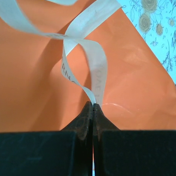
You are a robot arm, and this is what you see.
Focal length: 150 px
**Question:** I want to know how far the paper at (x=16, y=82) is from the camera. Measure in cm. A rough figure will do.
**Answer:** 16

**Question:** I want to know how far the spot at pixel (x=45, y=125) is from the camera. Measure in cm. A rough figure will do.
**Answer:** 18

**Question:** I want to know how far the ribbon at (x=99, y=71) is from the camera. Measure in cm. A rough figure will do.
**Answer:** 19

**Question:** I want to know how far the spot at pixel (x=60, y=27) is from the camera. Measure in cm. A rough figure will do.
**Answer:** 17

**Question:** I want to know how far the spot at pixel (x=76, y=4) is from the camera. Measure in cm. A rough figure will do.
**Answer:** 18

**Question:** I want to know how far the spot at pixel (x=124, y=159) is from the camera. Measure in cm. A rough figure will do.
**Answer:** 3

